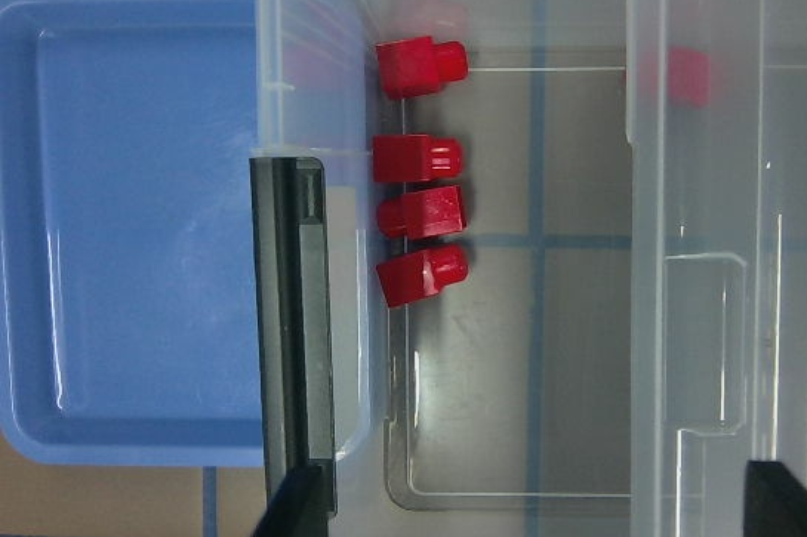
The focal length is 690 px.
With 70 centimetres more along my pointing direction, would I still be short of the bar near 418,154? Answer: no
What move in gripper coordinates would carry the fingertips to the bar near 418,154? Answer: 5.3 centimetres to the left, 7.5 centimetres up, 29.2 centimetres forward
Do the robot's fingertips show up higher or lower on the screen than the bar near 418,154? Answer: lower
